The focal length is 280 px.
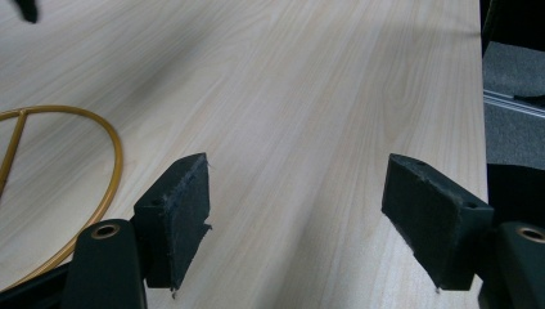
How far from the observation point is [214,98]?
245 millimetres

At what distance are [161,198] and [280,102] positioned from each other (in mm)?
185

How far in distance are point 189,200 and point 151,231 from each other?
0.050 ft

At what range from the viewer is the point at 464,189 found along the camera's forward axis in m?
0.075

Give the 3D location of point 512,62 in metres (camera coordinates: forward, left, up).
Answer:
(1.393, -1.205, 0.464)

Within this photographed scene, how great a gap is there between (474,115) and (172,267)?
0.872 feet

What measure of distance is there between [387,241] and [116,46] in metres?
0.312

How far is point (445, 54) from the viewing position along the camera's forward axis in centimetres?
29.1

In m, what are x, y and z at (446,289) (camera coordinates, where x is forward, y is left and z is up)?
(0.075, -0.047, -0.036)

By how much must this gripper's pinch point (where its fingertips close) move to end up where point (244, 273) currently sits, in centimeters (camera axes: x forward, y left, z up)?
(4.5, 2.5, -6.0)

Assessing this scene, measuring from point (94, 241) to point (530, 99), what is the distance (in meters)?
1.656

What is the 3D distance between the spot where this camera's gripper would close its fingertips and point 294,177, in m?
0.085

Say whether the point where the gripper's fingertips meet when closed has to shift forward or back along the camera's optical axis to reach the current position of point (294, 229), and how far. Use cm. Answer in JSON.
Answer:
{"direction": "forward", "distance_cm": 6.1}

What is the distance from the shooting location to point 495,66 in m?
1.372

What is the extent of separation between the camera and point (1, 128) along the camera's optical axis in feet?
0.724

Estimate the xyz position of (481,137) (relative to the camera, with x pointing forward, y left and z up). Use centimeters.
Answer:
(22.3, -16.8, 1.4)

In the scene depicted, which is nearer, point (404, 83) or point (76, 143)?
point (76, 143)

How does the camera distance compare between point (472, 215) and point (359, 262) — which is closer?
point (472, 215)

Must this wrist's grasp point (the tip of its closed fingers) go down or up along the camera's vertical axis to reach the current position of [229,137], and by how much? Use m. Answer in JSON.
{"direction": "up", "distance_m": 0.021}

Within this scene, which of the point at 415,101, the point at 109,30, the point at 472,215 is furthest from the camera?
the point at 109,30

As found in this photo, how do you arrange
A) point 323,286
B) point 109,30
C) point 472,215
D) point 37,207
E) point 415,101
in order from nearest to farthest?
point 472,215 < point 323,286 < point 37,207 < point 415,101 < point 109,30

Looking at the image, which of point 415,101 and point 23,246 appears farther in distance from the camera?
point 415,101

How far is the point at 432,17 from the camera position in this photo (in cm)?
33.8

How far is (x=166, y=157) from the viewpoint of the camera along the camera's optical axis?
206mm

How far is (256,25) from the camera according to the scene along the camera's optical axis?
321 millimetres

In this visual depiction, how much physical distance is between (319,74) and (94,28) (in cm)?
25.8

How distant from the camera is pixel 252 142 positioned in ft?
0.709
